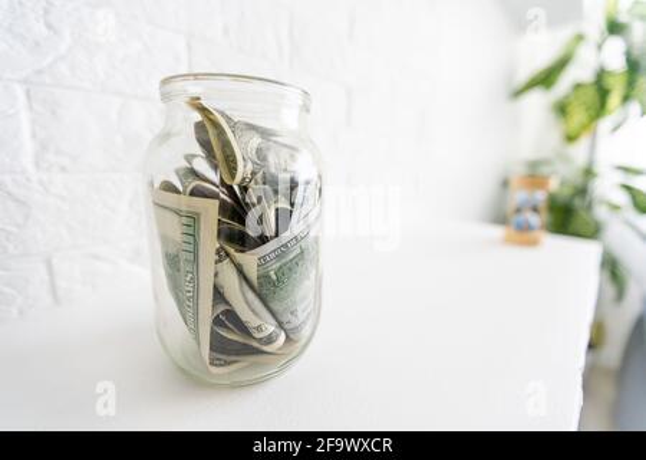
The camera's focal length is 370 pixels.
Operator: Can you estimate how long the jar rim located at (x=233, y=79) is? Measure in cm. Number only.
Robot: 7.2
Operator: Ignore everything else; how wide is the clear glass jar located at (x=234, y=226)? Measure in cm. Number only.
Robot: 8.3
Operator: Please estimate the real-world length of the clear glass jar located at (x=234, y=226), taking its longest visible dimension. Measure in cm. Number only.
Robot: 15.3
